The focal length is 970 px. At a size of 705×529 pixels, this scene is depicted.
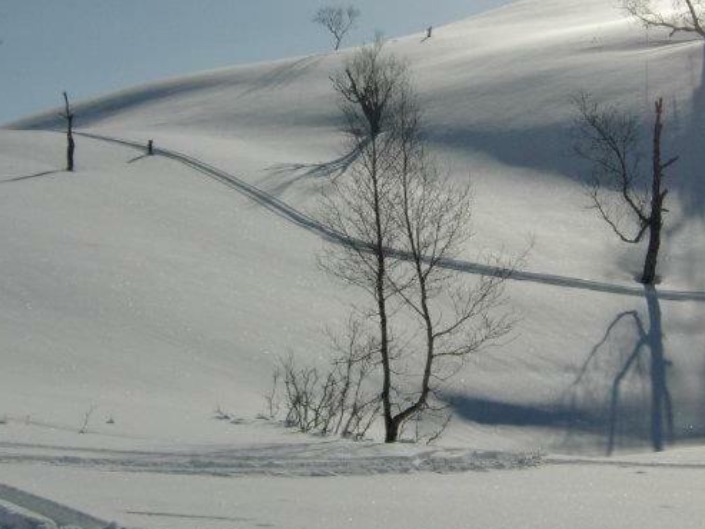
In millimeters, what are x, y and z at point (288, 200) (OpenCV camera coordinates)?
(-2595, -2621, 39696)

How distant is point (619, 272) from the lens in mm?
32557

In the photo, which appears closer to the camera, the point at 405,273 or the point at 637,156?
the point at 405,273

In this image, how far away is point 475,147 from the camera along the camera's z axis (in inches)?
1816

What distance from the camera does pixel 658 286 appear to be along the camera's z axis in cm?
3134

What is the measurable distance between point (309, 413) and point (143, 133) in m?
39.4

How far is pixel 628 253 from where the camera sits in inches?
1333

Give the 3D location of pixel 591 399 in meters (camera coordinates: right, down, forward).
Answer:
(6.04, 3.41, 24.39)

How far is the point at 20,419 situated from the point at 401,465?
15.7 ft

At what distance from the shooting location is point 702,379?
2540 centimetres

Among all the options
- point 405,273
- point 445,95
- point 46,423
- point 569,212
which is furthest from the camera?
point 445,95

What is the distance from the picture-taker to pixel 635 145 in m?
41.3

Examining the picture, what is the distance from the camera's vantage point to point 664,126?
41.8 metres

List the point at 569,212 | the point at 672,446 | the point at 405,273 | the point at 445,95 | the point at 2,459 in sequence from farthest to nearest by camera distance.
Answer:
the point at 445,95, the point at 569,212, the point at 405,273, the point at 672,446, the point at 2,459

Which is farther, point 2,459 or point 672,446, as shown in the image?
point 672,446

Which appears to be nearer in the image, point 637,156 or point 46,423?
point 46,423

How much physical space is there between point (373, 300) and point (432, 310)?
69.6 inches

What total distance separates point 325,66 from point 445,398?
5193 centimetres

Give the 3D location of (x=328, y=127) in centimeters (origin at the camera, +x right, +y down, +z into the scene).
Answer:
(-138, -780, 5494)

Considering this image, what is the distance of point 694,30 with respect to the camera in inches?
2055

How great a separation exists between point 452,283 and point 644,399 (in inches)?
320

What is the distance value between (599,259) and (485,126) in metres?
16.2

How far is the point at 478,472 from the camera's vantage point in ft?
31.8
